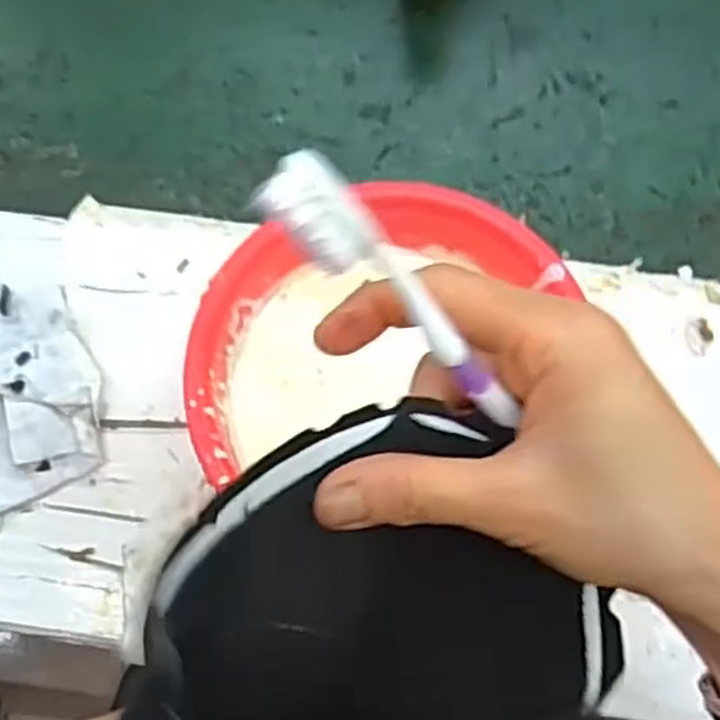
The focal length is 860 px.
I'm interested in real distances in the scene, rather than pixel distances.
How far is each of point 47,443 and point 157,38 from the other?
29.4cm

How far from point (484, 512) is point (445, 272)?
7.6 cm

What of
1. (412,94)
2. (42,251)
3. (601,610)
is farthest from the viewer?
(412,94)

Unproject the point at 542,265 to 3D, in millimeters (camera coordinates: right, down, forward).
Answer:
(86, -44, 427)

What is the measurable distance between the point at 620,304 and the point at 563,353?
0.259 m

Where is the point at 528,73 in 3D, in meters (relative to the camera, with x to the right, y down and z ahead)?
(0.107, -0.183, 0.584)

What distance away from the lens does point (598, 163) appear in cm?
56.3

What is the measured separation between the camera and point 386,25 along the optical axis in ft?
1.970

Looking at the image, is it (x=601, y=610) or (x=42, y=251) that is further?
(x=42, y=251)

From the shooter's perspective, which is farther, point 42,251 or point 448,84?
point 448,84

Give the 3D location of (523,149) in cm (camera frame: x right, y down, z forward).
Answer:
(10.1, -13.1, 56.6)

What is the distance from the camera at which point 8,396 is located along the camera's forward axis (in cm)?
44.6

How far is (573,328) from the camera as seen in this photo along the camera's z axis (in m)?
0.252

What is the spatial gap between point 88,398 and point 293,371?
0.113 metres

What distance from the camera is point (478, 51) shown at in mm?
588

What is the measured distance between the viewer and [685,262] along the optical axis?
541mm

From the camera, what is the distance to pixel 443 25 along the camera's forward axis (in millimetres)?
603

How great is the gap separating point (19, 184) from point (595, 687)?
0.456 metres

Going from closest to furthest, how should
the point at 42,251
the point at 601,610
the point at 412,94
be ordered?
the point at 601,610 → the point at 42,251 → the point at 412,94

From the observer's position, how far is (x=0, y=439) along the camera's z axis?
443 millimetres

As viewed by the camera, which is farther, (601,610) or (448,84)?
(448,84)

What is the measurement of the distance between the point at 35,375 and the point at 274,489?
232mm

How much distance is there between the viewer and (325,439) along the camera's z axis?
0.907 ft
